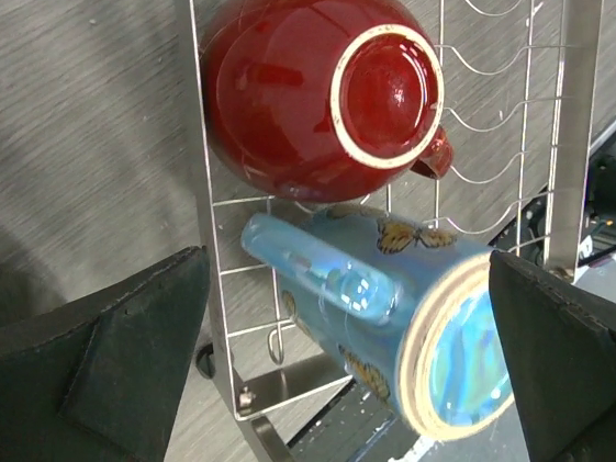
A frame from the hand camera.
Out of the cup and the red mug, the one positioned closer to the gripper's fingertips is the cup.
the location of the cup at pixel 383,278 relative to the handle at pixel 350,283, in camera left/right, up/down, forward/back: 0.5 in right, 0.1 in up and 0.2 in forward
